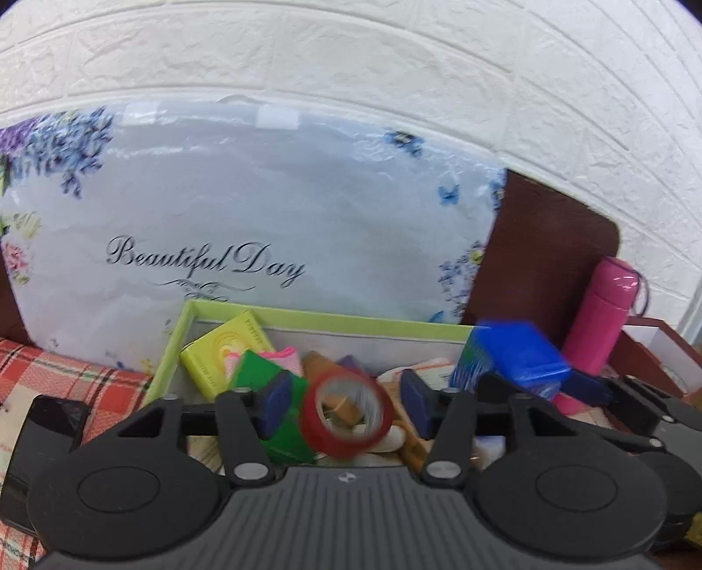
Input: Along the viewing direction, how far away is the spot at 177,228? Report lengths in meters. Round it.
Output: The camera is 0.23 m from the spot at 177,228.
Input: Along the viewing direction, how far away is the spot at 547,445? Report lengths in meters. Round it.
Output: The camera is 0.06 m from the spot at 547,445.
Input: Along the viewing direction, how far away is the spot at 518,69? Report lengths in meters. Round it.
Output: The camera is 0.21 m from the spot at 518,69.
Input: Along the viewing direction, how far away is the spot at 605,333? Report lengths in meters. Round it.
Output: The camera is 0.28 m from the spot at 605,333.
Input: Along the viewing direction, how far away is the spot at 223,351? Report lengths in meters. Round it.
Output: The camera is 0.22 m from the spot at 223,351.
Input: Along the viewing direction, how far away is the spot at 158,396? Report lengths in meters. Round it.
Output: The camera is 0.17 m from the spot at 158,396.
